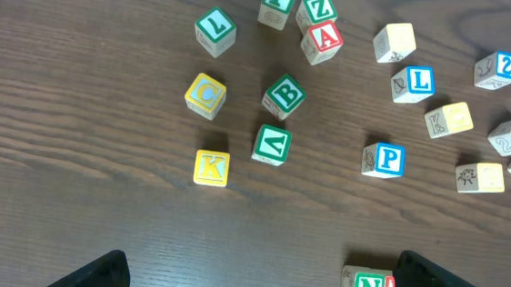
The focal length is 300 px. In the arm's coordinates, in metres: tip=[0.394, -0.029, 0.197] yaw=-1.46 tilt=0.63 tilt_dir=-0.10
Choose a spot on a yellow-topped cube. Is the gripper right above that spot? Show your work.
Yellow-topped cube: pixel (212, 163)
Spot straight below the gripper: (227, 228)
Offset right in the image ≈ -0.017 m
Offset up in the image ≈ 0.061 m
Image right, in the arm's axes = (cos(yaw), sin(yaw)) = (cos(-1.46), sin(-1.46)) = (0.111, -0.994)
Image up, in the arm's axes = (-sin(yaw), cos(yaw)) = (0.994, 0.111)
Move = offset right × image right + offset up × image up = -0.017 × (0.111, -0.994) + 0.061 × (0.994, 0.111) = (0.059, 0.024) m
New position = tip + move = (0.394, -0.029) + (0.059, 0.024) = (0.453, -0.005) m
Distance to move = √(0.059² + 0.024²) = 0.064 m
Lined up (within 0.02 m)? 0.064 ≥ 0.02, so no
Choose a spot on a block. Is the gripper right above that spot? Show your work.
Block: pixel (215, 28)
Spot straight below the gripper: (227, 228)
Offset right in the image ≈ -0.019 m
Offset up in the image ≈ 0.192 m
Image right, in the arm's axes = (cos(yaw), sin(yaw)) = (cos(-1.46), sin(-1.46)) = (0.111, -0.994)
Image up, in the arm's axes = (-sin(yaw), cos(yaw)) = (0.994, 0.111)
Move = offset right × image right + offset up × image up = -0.019 × (0.111, -0.994) + 0.192 × (0.994, 0.111) = (0.189, 0.040) m
New position = tip + move = (0.394, -0.029) + (0.189, 0.040) = (0.583, 0.011) m
Distance to move = √(0.189² + 0.040²) = 0.193 m
Lined up (within 0.02 m)? 0.193 ≥ 0.02, so no
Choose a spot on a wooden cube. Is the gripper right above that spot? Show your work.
Wooden cube: pixel (394, 41)
Spot straight below the gripper: (227, 228)
Offset right in the image ≈ 0.167 m
Offset up in the image ≈ 0.197 m
Image right, in the arm's axes = (cos(yaw), sin(yaw)) = (cos(-1.46), sin(-1.46)) = (0.111, -0.994)
Image up, in the arm's axes = (-sin(yaw), cos(yaw)) = (0.994, 0.111)
Move = offset right × image right + offset up × image up = 0.167 × (0.111, -0.994) + 0.197 × (0.994, 0.111) = (0.214, -0.144) m
New position = tip + move = (0.394, -0.029) + (0.214, -0.144) = (0.608, -0.173) m
Distance to move = √(0.214² + (-0.144)²) = 0.258 m
Lined up (within 0.02 m)? 0.258 ≥ 0.02, so no
